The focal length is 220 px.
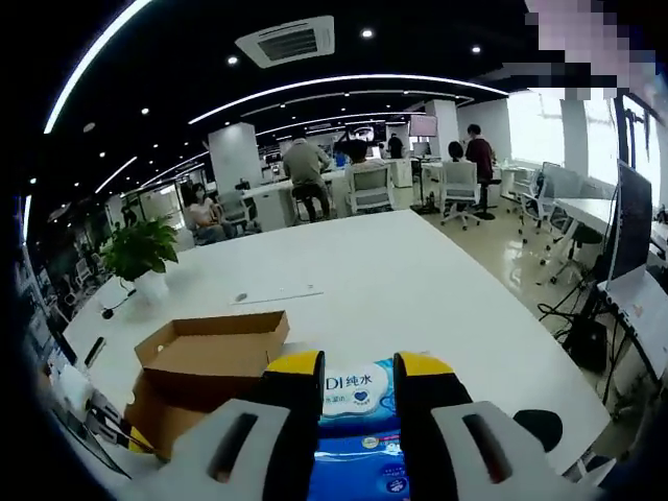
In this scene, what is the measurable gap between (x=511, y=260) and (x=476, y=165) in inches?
48.86

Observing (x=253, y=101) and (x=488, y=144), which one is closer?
(x=488, y=144)

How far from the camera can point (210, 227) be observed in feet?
8.159

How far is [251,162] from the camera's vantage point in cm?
476.6

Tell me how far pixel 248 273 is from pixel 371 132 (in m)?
2.970

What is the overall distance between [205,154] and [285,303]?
20.421ft

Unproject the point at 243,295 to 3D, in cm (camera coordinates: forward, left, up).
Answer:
(57.2, 30.1, -11.9)

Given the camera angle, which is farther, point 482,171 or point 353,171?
point 482,171

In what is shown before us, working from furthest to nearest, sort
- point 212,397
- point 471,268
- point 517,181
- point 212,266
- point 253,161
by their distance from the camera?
point 253,161 → point 517,181 → point 212,266 → point 471,268 → point 212,397

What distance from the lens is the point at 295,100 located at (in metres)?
3.967

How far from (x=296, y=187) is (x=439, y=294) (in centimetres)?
246.2

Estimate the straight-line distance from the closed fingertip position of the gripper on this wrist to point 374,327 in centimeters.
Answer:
30.5

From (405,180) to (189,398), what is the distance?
5273 millimetres

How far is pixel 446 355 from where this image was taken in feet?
1.058

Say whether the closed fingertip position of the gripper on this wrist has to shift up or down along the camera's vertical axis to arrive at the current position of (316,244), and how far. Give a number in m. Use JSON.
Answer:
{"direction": "up", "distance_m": 0.092}

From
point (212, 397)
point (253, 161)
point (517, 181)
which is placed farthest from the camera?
point (253, 161)

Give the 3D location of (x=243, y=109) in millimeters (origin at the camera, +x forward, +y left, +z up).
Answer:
(3694, 2339, 3227)

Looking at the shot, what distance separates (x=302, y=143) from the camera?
2363 mm

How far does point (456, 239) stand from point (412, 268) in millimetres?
2150

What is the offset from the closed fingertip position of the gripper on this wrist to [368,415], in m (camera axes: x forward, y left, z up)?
(0.080, -0.012, -0.135)

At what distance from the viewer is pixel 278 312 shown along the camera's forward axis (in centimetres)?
37.8

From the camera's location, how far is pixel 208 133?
4.098 metres

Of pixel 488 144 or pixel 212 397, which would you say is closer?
pixel 212 397

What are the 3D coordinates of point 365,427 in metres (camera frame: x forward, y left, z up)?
(0.199, -0.020, -0.203)

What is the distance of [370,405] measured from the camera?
21.4cm

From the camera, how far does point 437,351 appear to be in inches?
13.20

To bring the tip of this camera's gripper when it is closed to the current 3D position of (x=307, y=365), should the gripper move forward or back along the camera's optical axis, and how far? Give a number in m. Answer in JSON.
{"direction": "back", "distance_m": 0.041}
